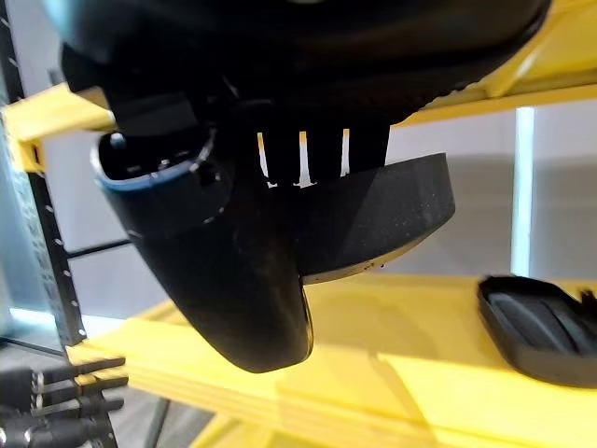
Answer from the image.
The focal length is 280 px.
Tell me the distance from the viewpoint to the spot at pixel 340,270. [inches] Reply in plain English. The spot at pixel 340,270 sits 3.2 inches from the camera.
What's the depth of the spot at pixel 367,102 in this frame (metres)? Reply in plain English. The distance from the camera to the spot at pixel 367,102 is 0.060 metres.
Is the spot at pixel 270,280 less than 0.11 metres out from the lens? Yes.
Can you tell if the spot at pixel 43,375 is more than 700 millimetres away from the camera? No.
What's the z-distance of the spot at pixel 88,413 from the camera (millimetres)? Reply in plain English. The depth of the spot at pixel 88,413 is 297 millimetres.
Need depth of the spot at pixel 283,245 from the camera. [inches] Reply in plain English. In camera coordinates, the spot at pixel 283,245 has a depth of 2.8 inches.
